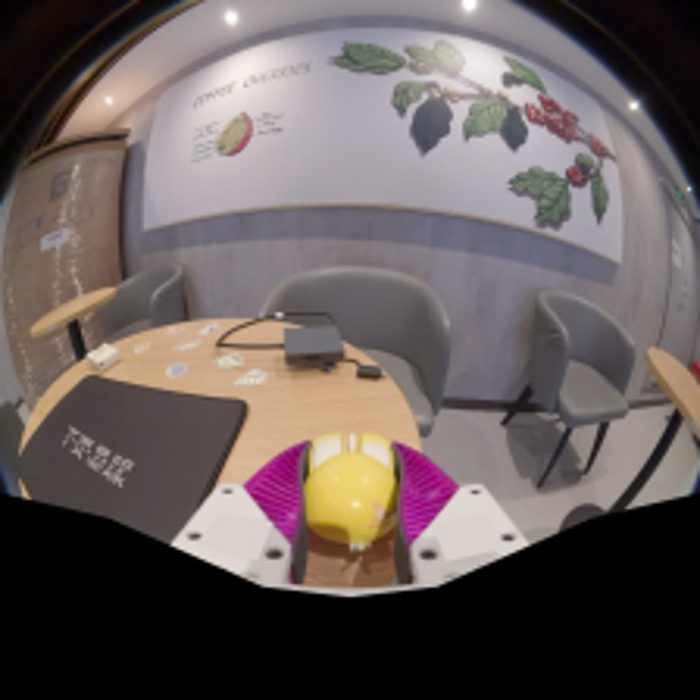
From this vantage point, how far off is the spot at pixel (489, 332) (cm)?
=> 132.4
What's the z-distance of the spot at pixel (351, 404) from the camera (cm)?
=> 27.5
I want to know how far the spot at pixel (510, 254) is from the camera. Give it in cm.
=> 110.6
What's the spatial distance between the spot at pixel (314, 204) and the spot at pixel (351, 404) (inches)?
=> 44.9
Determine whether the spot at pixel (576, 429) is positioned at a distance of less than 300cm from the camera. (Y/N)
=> Y
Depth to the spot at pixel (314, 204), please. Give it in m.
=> 1.138
